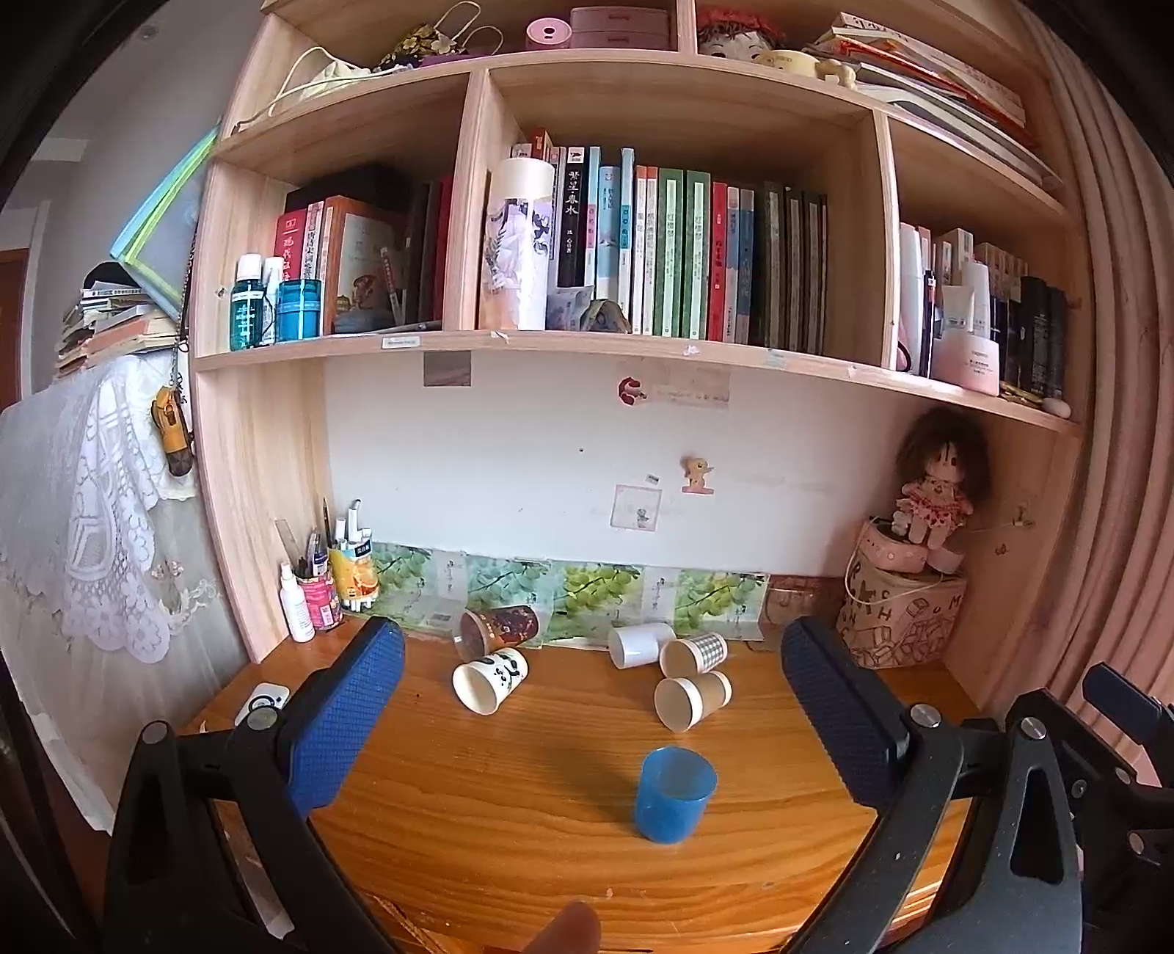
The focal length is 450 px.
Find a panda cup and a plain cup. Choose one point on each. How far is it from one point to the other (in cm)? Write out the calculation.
Panda cup: pixel (490, 679), depth ≈ 51.1 cm
Plain cup: pixel (640, 644), depth ≈ 62.4 cm
Gap in the image plane ≈ 19.6 cm
Depth gap = 62.4 - 51.1 = 11.3 cm
Straight-line distance = √(gap in the image plane² + depth gap²) = √(19.6² + 11.3²) = 22.6 cm
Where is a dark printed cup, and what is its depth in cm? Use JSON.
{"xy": [497, 630], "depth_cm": 61.4}
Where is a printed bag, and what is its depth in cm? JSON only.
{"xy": [901, 621], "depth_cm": 57.1}
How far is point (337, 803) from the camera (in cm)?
34.7
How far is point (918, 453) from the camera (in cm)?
59.3
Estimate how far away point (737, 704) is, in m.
0.559
